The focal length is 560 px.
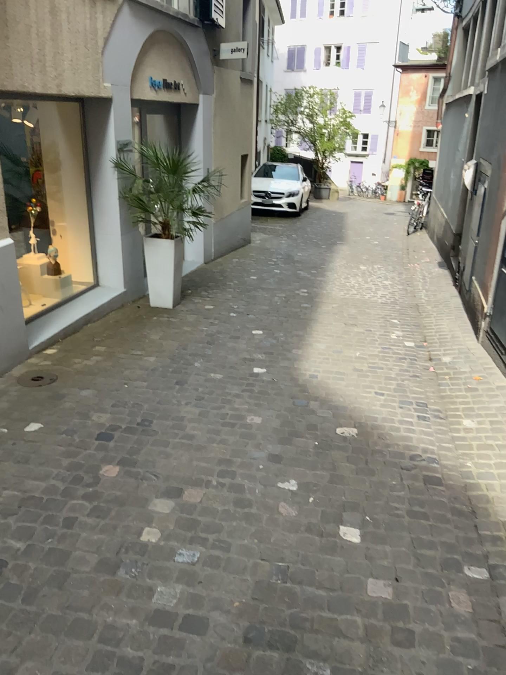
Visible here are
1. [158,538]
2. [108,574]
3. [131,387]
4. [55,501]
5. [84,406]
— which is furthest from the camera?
[131,387]

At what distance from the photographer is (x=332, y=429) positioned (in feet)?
11.1

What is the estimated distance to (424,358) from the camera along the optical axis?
15.2 ft

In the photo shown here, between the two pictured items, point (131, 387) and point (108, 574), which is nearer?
point (108, 574)

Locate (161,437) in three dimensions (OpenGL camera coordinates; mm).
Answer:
(-513, -606, -3172)

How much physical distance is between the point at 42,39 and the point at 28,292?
5.71 ft

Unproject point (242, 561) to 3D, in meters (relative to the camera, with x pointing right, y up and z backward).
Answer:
(-0.04, -0.93, -2.26)

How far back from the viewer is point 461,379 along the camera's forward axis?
421 cm

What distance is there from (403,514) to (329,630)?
81 cm

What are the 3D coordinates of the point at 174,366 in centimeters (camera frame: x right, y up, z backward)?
(-58, -27, -422)

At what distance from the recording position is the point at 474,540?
96.9 inches

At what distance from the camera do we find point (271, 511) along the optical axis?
2586 millimetres

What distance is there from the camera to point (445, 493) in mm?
2793

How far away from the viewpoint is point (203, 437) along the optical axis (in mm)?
3201

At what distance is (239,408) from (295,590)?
156 centimetres

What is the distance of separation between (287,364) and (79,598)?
262 cm

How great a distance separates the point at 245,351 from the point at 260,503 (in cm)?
210

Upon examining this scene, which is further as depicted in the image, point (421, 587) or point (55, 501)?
point (55, 501)

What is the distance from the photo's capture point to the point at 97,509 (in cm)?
253

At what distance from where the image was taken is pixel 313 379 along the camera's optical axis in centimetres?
412

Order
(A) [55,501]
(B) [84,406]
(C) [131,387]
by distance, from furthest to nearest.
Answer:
(C) [131,387], (B) [84,406], (A) [55,501]

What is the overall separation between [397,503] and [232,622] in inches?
42.2
